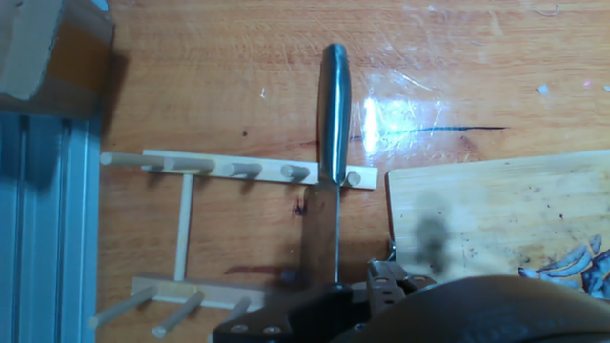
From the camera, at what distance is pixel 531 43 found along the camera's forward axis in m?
0.381

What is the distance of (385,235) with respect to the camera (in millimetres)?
390

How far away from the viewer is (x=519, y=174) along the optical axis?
0.364m

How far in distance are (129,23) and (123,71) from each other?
1.84 inches

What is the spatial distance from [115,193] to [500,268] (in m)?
0.354

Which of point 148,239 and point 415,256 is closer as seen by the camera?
point 415,256

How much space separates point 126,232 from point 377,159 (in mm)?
247

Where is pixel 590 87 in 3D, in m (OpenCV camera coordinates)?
(0.243, -0.075, 0.376)

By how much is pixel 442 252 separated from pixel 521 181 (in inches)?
3.51

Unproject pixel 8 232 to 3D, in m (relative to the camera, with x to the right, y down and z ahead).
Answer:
(-0.298, 0.057, 0.424)

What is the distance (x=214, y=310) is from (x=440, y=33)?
0.324m

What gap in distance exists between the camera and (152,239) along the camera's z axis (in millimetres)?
409

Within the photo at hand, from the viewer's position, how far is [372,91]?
39.3cm

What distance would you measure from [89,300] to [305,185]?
0.236 meters

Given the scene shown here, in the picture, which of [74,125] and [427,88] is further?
[74,125]

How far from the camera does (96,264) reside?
16.28 inches

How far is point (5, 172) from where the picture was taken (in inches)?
16.72

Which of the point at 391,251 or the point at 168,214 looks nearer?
the point at 391,251

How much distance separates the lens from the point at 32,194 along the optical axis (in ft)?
1.383

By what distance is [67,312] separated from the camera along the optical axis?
0.416 m

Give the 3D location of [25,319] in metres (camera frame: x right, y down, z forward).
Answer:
(-0.280, 0.143, 0.421)
